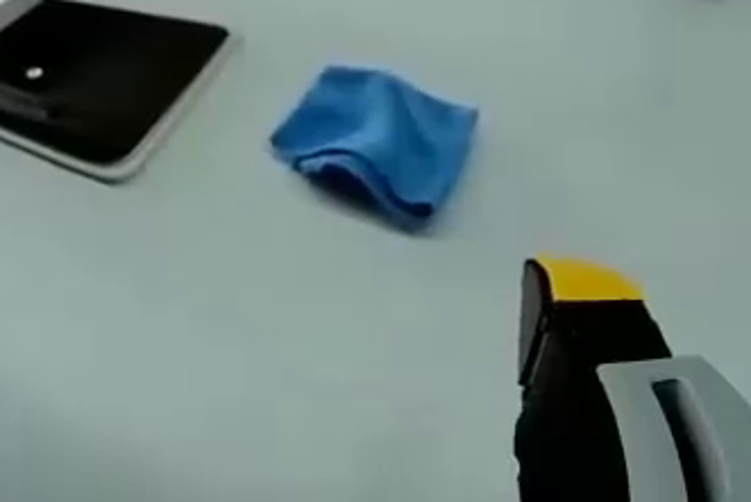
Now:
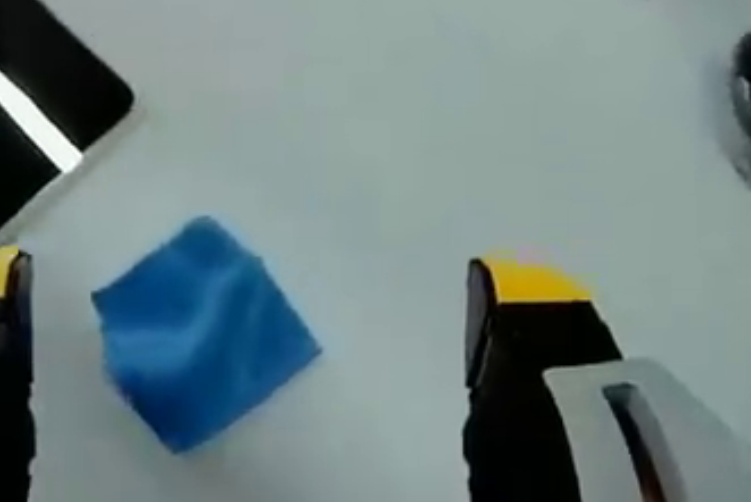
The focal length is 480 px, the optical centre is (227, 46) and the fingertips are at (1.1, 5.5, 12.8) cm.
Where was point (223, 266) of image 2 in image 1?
[367, 80]
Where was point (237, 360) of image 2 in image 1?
[423, 130]
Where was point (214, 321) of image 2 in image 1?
[387, 107]
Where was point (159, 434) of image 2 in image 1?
[381, 208]
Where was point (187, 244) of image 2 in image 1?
[330, 79]
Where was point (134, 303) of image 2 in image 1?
[312, 128]
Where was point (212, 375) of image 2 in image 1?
[411, 151]
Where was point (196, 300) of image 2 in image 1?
[360, 110]
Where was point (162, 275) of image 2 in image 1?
[322, 104]
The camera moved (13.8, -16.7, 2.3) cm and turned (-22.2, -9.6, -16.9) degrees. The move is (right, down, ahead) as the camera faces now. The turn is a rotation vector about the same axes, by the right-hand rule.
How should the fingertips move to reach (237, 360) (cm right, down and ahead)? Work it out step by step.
Same point in image 1: (423, 130)
Lens distortion: too large to triangulate
Depth by eye ≈ 20.2 cm
Right of the camera ≈ 0.5 cm
Down from the camera ≈ 15.5 cm
Offset = (right, down, depth) − fingertips = (0.5, 15.5, 20.2) − (1.1, 5.5, 12.8) = (-0.6, 10.0, 7.4) cm
Would closing now pinch that exact spot? no
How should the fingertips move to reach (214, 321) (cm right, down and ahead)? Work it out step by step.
Same point in image 1: (387, 107)
Lens distortion: too large to triangulate
Depth by eye ≈ 21.1 cm
Right of the camera ≈ -0.7 cm
Down from the camera ≈ 13.6 cm
Offset = (right, down, depth) − fingertips = (-0.7, 13.6, 21.1) − (1.1, 5.5, 12.8) = (-1.8, 8.1, 8.3) cm
Would closing now pinch that exact spot? no
